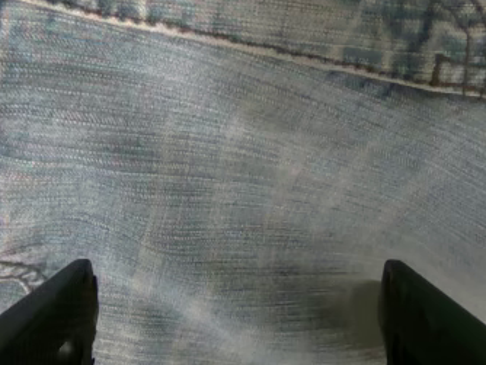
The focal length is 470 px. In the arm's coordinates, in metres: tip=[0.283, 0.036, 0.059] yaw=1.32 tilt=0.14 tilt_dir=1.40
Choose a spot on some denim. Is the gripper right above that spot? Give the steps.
Denim: pixel (233, 73)
Where the gripper would land: (202, 85)
Offset right in the image ≈ 0.012 m
Offset up in the image ≈ 0.005 m
Image right, in the arm's axes = (cos(yaw), sin(yaw)) = (cos(1.32), sin(1.32)) = (0.248, 0.969)
Image up, in the arm's axes = (-sin(yaw), cos(yaw)) = (-0.969, 0.248)
Move = offset right × image right + offset up × image up = 0.012 × (0.248, 0.969) + 0.005 × (-0.969, 0.248) = (-0.002, 0.013) m
Goal = tip + move = (0.283, 0.036) + (-0.002, 0.013) = (0.281, 0.049) m
Length of the move = √((-0.002)² + 0.013²) = 0.013 m
Lined up (within 0.02 m)? 0.013 < 0.02, so yes
